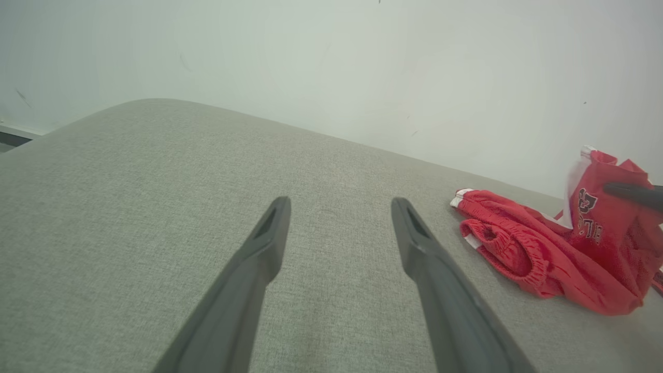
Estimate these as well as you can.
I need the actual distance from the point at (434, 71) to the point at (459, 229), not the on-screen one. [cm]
43.8
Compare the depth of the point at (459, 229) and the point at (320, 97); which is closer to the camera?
point at (459, 229)
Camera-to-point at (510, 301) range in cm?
23.9
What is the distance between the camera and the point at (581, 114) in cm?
61.5
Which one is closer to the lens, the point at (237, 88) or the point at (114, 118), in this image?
point at (114, 118)
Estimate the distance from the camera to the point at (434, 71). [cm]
57.5
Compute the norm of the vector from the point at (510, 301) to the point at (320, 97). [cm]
55.1
